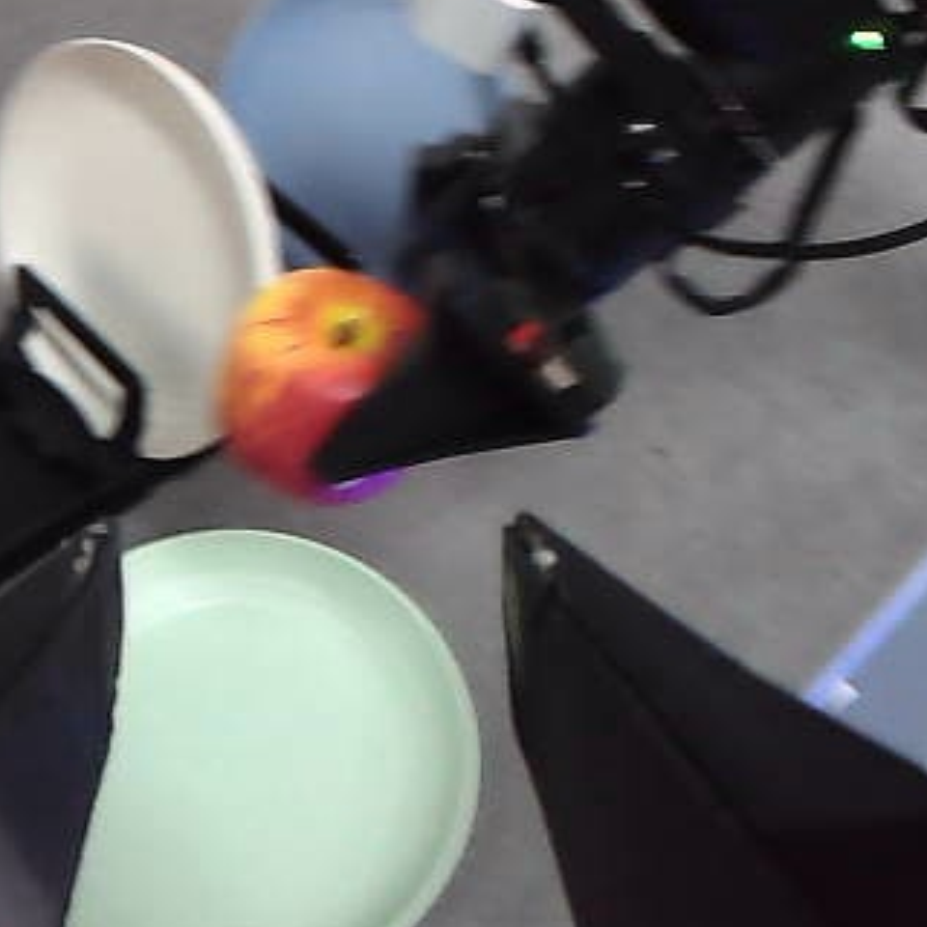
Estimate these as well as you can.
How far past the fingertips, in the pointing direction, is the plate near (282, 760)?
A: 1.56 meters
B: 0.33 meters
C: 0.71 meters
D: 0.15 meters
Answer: B
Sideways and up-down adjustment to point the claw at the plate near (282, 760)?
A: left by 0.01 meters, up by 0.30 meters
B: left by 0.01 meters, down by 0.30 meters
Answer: B
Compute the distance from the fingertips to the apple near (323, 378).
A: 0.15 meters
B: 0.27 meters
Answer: B
